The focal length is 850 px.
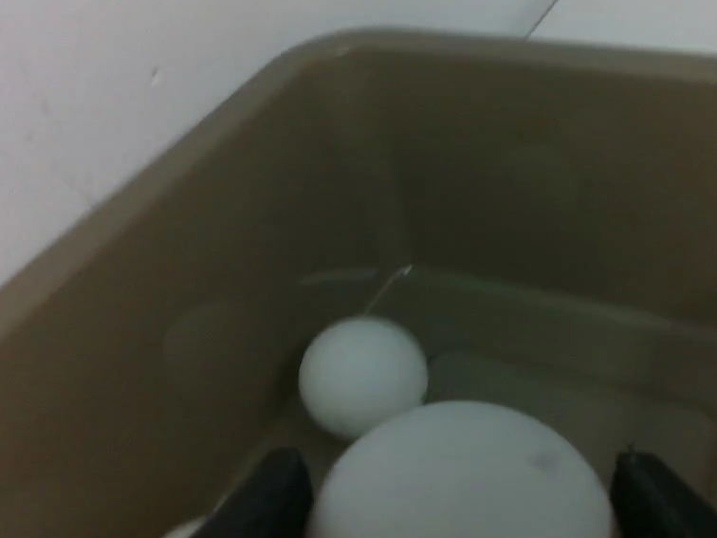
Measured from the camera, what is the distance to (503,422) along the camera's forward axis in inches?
5.08

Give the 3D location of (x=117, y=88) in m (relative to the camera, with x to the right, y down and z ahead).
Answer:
(-0.066, -0.050, 0.249)

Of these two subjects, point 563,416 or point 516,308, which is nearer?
point 563,416

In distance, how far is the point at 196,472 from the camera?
10.46 inches

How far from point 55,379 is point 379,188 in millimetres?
146

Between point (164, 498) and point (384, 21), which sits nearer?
point (164, 498)

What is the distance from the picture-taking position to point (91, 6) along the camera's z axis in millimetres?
236

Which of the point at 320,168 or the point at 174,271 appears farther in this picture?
the point at 320,168

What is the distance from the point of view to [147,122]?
0.857 feet

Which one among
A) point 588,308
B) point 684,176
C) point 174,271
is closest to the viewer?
point 174,271

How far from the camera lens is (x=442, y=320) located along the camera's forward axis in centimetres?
31.5

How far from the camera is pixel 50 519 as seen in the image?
0.737 feet

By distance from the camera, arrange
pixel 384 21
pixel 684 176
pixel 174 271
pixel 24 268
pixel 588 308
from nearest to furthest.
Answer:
pixel 24 268, pixel 174 271, pixel 684 176, pixel 588 308, pixel 384 21

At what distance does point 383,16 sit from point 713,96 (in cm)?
14.6

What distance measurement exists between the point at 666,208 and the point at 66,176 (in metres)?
0.188

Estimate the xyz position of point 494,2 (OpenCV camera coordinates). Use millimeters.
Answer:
(69, -135, 436)

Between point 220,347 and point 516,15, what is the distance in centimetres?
28.1

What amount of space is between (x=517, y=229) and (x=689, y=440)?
0.103 metres

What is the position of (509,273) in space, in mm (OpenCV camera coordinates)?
(58, 2, 327)

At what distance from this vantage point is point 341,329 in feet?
0.907

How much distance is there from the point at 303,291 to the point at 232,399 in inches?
1.78

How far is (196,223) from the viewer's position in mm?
253

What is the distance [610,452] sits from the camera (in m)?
0.259
